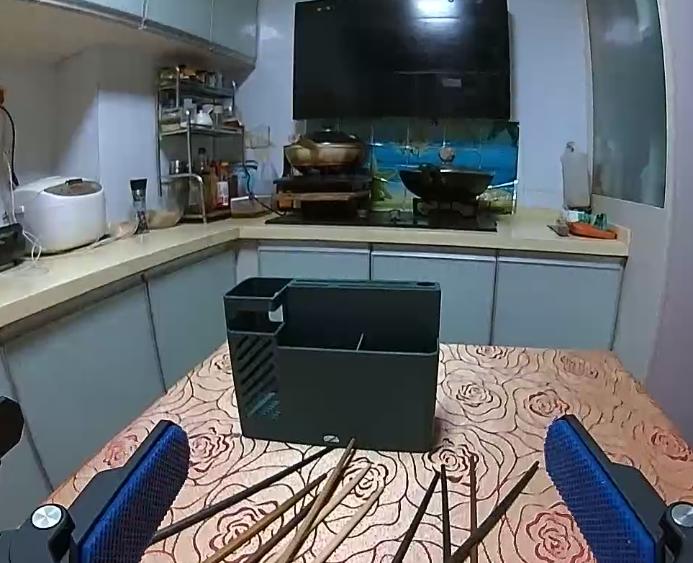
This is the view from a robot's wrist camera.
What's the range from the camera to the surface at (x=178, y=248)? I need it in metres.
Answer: 1.083 m
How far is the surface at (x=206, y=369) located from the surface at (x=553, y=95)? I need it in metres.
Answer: 1.592 m
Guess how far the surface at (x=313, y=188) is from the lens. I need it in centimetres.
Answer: 143.6 cm
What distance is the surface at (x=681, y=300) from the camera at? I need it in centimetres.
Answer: 81.0 cm
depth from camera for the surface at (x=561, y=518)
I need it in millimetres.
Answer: 310 mm
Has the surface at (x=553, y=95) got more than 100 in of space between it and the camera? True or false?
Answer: False
